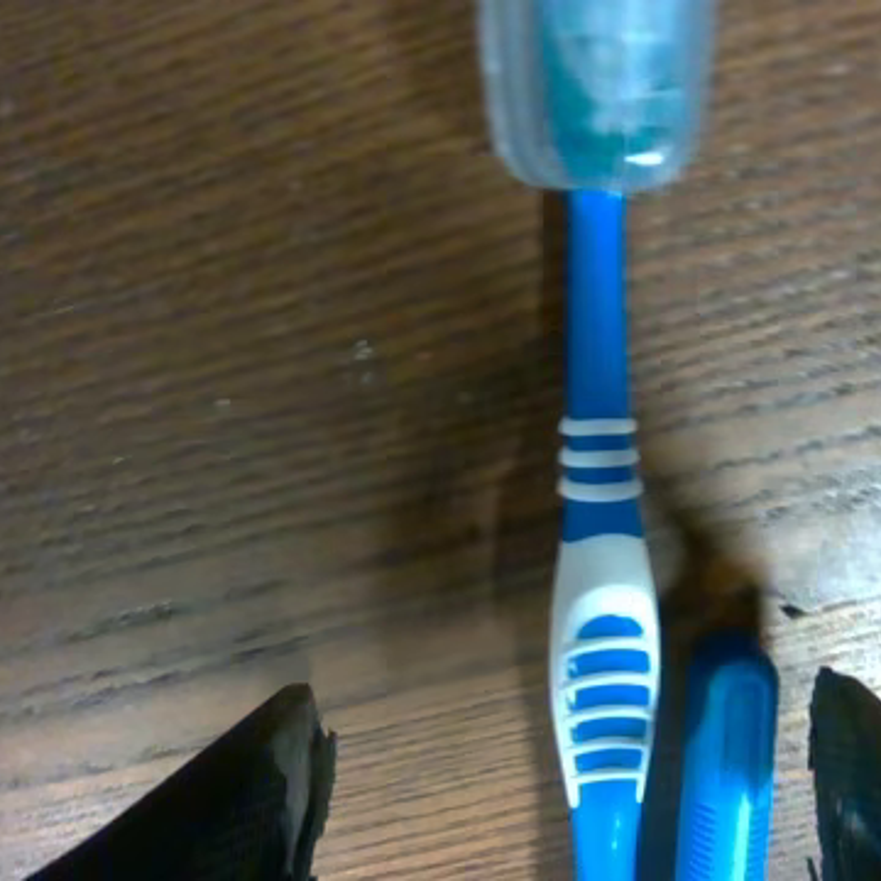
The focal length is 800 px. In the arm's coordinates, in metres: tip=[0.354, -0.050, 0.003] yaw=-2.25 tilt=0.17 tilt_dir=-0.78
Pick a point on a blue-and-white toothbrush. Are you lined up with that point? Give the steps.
Blue-and-white toothbrush: at (595, 62)
Where the gripper would land: (534, 717)
Gap right in the image ≈ 0.006 m
Gap up in the image ≈ 0.074 m
Image right, in the arm's axes = (cos(yaw), sin(yaw)) = (cos(-2.25), sin(-2.25)) = (-0.628, -0.778)
Image up, in the arm's axes = (-sin(yaw), cos(yaw)) = (0.778, -0.628)
Move = gap right · image right + gap up · image up = 0.006 · (-0.628, -0.778) + 0.074 · (0.778, -0.628) = (0.054, -0.051) m
New position = tip + move = (0.354, -0.050) + (0.054, -0.051) = (0.408, -0.101) m
Distance to move = √(0.054² + (-0.051)²) = 0.074 m
Lined up (within 0.02 m)? 0.074 ≥ 0.02, so no
